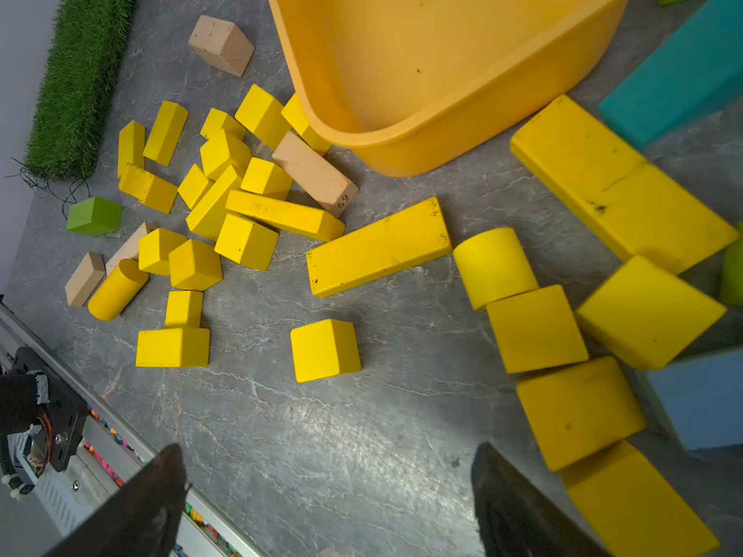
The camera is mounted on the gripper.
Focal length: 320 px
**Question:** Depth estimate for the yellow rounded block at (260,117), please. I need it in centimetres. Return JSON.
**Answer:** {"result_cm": 24.5}

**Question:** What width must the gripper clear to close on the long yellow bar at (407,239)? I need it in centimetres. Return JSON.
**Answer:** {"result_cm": 3.1}

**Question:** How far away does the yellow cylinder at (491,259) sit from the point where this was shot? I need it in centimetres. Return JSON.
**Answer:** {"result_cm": 15.2}

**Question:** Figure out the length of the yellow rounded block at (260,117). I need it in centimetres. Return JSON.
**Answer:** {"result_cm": 4.1}

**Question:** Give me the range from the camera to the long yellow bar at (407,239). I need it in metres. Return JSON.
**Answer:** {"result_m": 0.187}

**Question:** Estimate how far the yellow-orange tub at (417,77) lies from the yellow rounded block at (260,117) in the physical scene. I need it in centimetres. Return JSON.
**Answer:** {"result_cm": 11.4}

